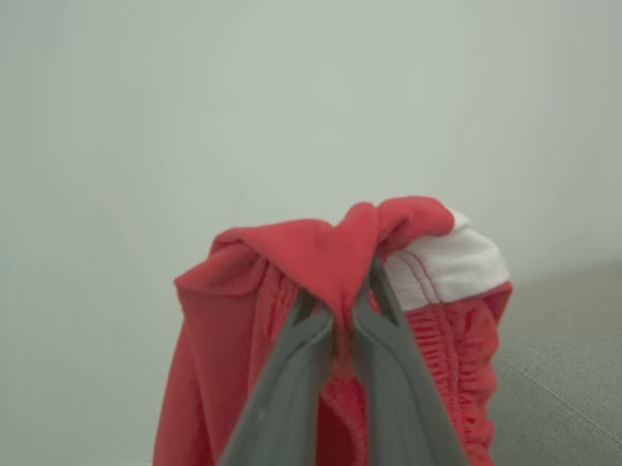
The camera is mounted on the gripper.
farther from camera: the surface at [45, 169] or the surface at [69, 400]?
the surface at [69, 400]

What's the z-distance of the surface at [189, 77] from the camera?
19.9 inches

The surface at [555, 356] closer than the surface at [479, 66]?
yes

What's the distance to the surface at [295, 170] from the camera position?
23.5 inches

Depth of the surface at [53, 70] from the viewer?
17.7 inches

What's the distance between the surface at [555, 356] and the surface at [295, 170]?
17.0 inches

